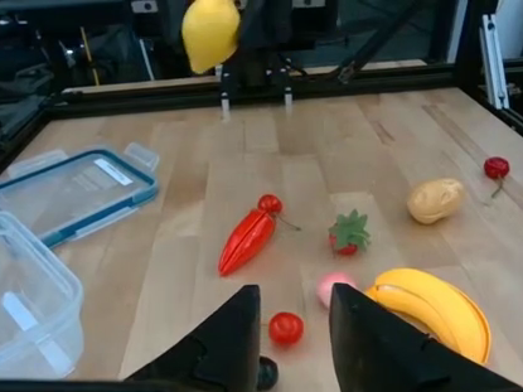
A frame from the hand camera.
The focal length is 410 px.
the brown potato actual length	2.2 in.
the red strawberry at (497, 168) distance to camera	18.0 in.
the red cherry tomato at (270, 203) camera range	16.6 in.
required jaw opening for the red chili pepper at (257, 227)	1.1 in.
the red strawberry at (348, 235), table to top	1.3 in.
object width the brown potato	1.4 in.
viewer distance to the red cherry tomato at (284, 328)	11.5 in.
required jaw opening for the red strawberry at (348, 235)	1.4 in.
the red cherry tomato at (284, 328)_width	1.0 in.
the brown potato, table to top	1.4 in.
